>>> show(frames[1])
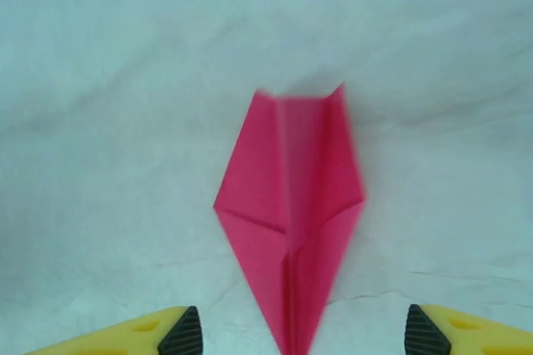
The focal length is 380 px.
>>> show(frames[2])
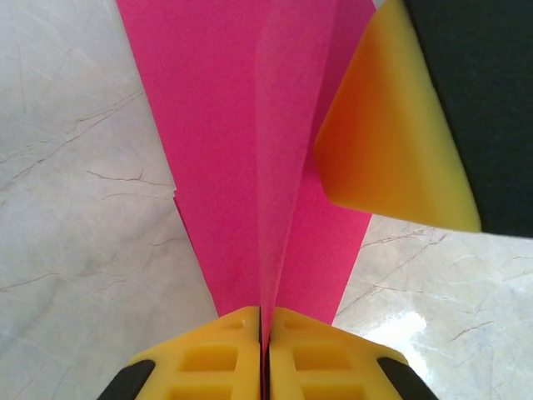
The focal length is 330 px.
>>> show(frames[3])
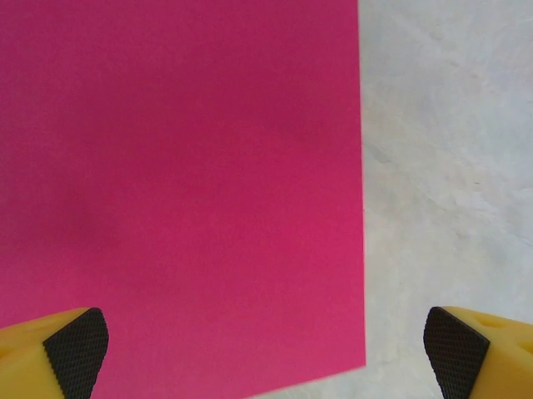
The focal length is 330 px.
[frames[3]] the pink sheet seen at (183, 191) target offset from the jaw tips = 3.1 centimetres left / 2.0 centimetres up / 4.6 centimetres forward
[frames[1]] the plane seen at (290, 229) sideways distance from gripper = 0.7 centimetres left
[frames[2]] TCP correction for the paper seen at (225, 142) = 1.3 centimetres left / 4.3 centimetres up
